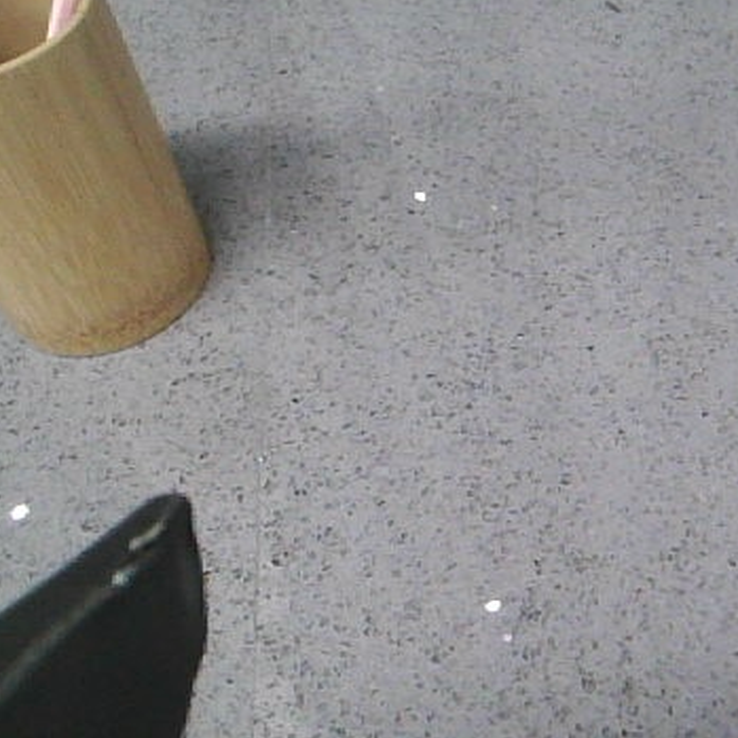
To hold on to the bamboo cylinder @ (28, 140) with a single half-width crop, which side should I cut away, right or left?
right
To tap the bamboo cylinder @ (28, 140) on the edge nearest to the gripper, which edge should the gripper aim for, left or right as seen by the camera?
right
